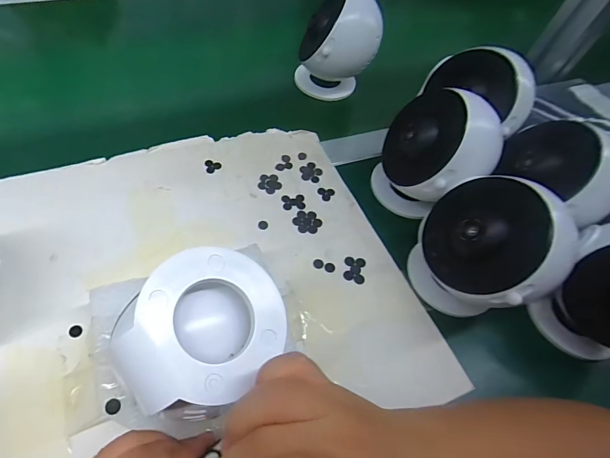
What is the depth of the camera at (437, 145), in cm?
38.2
